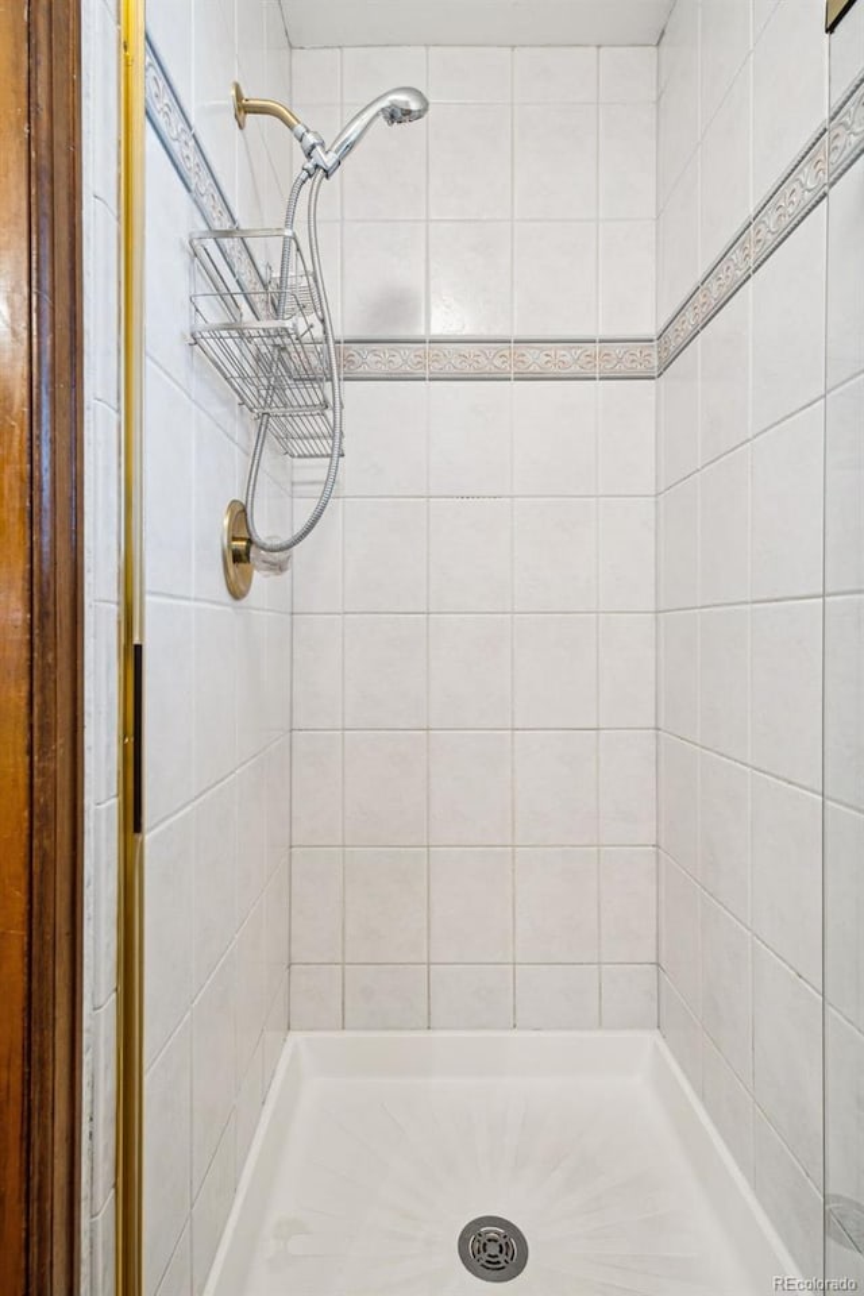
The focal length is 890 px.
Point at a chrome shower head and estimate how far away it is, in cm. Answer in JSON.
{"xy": [384, 108], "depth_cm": 145.6}
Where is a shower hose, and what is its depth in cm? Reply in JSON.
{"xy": [331, 370], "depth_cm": 143.5}
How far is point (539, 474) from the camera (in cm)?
190.6
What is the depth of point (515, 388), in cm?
190.6
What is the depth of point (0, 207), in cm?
83.3
